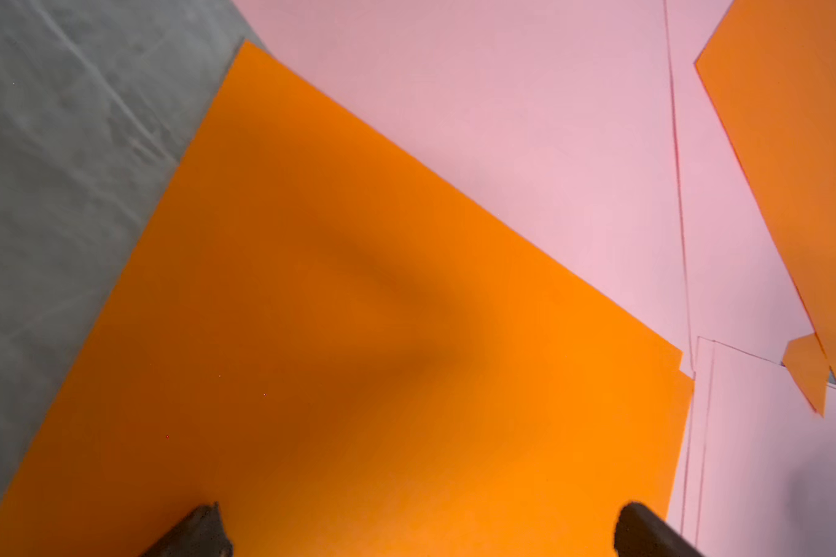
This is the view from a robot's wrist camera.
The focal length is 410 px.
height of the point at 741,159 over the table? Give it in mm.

0 mm.

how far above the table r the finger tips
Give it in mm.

27 mm.

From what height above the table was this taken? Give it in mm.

112 mm.

